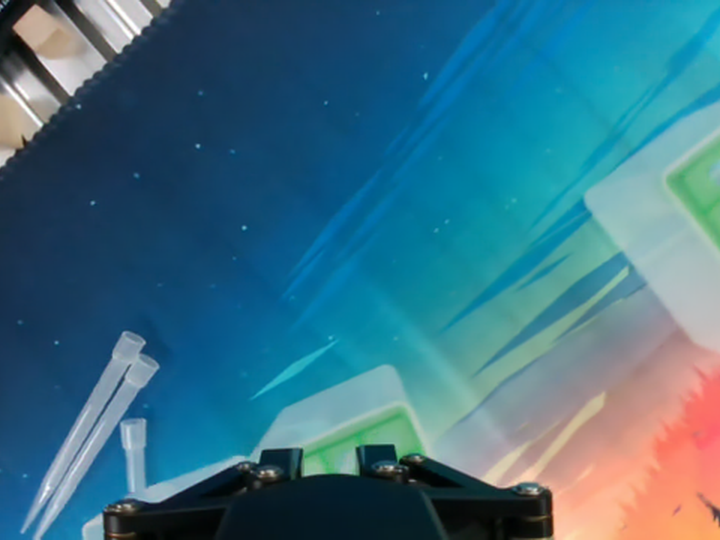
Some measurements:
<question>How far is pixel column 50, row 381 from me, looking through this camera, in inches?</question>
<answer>Its depth is about 17 in.</answer>
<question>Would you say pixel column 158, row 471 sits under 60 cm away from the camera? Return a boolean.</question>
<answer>true</answer>
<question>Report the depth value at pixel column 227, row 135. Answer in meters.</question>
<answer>I'd estimate 0.42 m.</answer>
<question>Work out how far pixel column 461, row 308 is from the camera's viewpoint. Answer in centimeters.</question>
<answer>Approximately 43 cm.</answer>
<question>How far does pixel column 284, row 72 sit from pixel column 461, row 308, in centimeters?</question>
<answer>Straight line: 18 cm.</answer>
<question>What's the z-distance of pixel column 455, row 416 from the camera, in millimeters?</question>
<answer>Roughly 430 mm.</answer>
